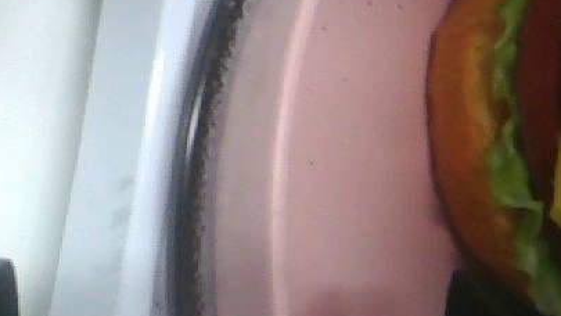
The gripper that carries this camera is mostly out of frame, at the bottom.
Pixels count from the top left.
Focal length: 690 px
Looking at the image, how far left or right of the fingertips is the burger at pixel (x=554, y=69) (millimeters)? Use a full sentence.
The arm's lateral step to align the jaws with the burger at pixel (x=554, y=69) is 72 millimeters to the right.

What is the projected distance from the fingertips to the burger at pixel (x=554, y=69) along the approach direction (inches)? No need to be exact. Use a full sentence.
Moving straight along its axis, the tool tip reaches the level of the burger at pixel (x=554, y=69) after 2 inches.

